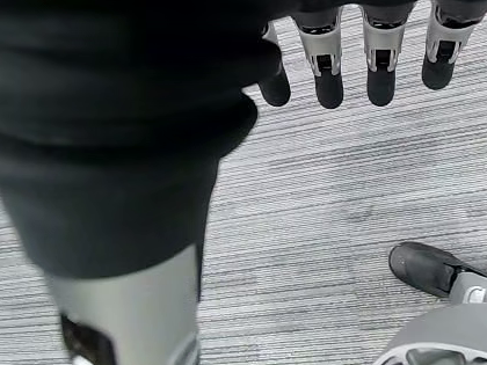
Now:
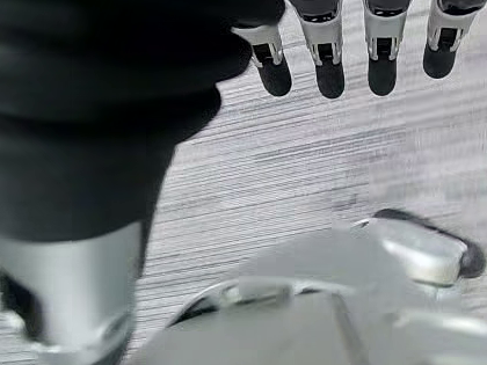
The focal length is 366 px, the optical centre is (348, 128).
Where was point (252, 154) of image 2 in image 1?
[266, 161]
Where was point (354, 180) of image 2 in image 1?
[370, 191]
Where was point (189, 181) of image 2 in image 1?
hidden
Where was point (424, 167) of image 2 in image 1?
[444, 180]
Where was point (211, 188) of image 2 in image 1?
[225, 194]
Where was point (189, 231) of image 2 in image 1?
hidden
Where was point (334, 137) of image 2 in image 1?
[351, 146]
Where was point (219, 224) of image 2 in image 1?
[233, 231]
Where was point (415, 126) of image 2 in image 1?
[436, 138]
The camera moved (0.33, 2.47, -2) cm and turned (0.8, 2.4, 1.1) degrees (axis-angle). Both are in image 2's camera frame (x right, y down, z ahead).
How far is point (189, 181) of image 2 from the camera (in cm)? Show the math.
Match in image 1: hidden, so can't triangulate
Depth by eye ~ 69.4 cm
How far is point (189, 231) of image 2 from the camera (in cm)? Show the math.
Match in image 1: hidden, so can't triangulate
Depth by eye ~ 68.1 cm
